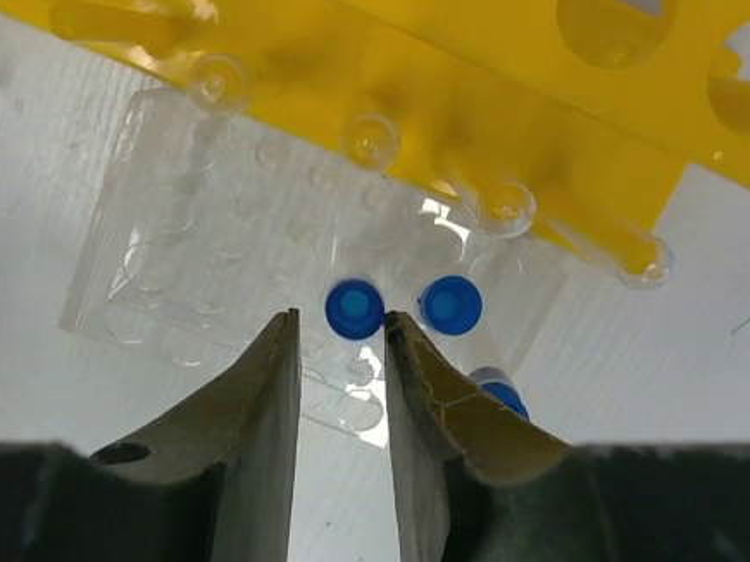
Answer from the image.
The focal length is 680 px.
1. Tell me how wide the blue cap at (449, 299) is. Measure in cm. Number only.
1.4
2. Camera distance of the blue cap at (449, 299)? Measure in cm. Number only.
14.6
